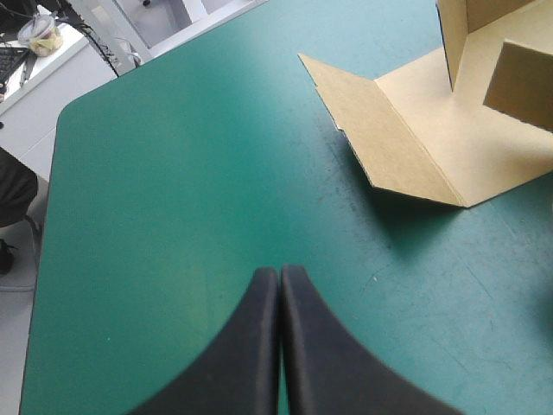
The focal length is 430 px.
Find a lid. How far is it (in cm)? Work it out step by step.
Location: (39, 26)
Edges: (20, 42), (51, 16)
Size in the image = sqrt((51 - 20)**2 + (42 - 16)**2) = 40 px
Physical size ~ 13.4 cm
Distance from the camera = focal length * physical size / size in the image = 430 * 13.4 / 40 = 144.1 cm
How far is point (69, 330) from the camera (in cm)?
41.9
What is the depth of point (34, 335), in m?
0.432
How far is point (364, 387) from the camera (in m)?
0.064
